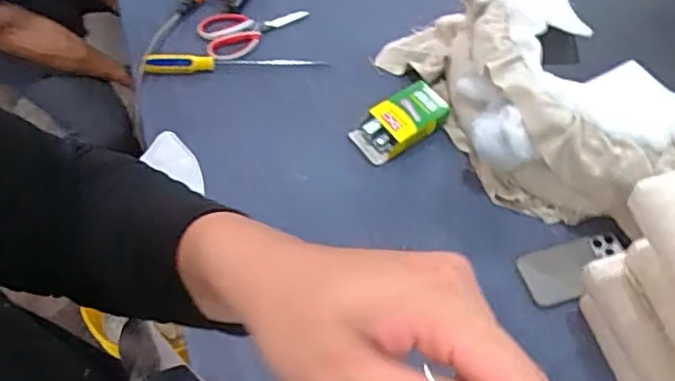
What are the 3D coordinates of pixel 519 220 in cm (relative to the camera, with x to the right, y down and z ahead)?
(27.3, 4.5, 93.8)

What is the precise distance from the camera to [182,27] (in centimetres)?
110.4

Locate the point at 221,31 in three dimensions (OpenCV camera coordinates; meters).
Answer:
(-0.203, -0.279, 1.099)

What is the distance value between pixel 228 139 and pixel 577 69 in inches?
21.81

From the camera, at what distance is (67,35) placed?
120.6 centimetres

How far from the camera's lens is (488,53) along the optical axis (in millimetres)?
943

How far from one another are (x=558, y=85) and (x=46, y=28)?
0.910 m

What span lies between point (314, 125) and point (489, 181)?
29.3 centimetres

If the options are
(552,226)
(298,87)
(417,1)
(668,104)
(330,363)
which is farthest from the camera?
(417,1)

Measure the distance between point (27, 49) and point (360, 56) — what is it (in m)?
0.604

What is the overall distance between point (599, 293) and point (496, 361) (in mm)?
608

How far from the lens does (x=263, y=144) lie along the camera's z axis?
3.392 feet

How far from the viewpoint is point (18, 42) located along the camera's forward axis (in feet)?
3.613

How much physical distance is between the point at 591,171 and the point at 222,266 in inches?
26.37

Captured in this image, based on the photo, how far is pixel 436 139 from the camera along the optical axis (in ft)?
3.271

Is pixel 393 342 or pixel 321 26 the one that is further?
pixel 321 26

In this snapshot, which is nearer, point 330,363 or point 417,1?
point 330,363

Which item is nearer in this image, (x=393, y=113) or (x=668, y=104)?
(x=668, y=104)

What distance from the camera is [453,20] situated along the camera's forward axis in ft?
3.625

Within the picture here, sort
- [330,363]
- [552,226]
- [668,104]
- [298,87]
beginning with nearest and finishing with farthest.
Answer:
[330,363] → [668,104] → [552,226] → [298,87]

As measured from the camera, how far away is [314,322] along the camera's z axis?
0.241 metres

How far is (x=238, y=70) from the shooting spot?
105.3 cm

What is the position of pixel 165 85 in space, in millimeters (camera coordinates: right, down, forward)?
(-288, -175, 1046)
